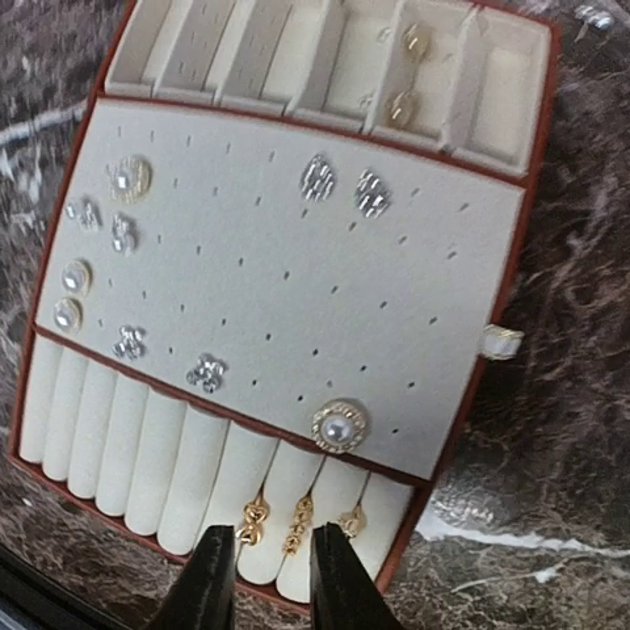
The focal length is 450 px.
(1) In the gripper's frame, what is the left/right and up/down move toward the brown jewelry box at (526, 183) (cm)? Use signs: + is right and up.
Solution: [7, 7]
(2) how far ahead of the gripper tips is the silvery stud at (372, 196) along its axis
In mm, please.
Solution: 62
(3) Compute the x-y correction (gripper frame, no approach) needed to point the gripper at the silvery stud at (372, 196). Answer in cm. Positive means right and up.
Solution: [3, 7]
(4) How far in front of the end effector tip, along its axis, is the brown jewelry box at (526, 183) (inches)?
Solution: 2
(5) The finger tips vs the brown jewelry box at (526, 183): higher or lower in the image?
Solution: lower
